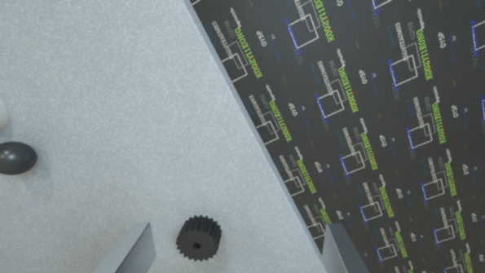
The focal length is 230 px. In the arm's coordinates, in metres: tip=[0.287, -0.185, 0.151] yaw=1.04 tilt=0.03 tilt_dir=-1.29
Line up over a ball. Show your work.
Ball: pixel (16, 158)
Spot straight below the gripper: (251, 150)
Error right in the image ~ -0.214 m
Error up in the image ~ -0.001 m
Image right, in the arm's axes = (cos(yaw), sin(yaw)) = (cos(1.04), sin(1.04)) = (0.506, 0.862)
Image up, in the arm's axes = (-sin(yaw), cos(yaw)) = (-0.862, 0.506)
Move = error right * image right + error up * image up = -0.214 * (0.506, 0.862) + (-0.001) * (-0.862, 0.506) = (-0.107, -0.185) m
Target = tip + move = (0.287, -0.185) + (-0.107, -0.185) = (0.180, -0.370) m
Distance to move = sqrt((-0.107)**2 + (-0.185)**2) = 0.214 m
Lined up to begin with (within 0.02 m)? 0.214 >= 0.02, so no
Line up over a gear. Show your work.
Gear: pixel (199, 238)
Spot straight below the gripper: (251, 150)
Error right in the image ~ -0.054 m
Error up in the image ~ -0.093 m
Image right, in the arm's axes = (cos(yaw), sin(yaw)) = (cos(1.04), sin(1.04)) = (0.506, 0.862)
Image up, in the arm's axes = (-sin(yaw), cos(yaw)) = (-0.862, 0.506)
Move = error right * image right + error up * image up = -0.054 * (0.506, 0.862) + (-0.093) * (-0.862, 0.506) = (0.053, -0.094) m
Target = tip + move = (0.287, -0.185) + (0.053, -0.094) = (0.340, -0.279) m
Distance to move = sqrt(0.053**2 + (-0.094)**2) = 0.108 m
Lined up to begin with (within 0.02 m)? 0.108 >= 0.02, so no
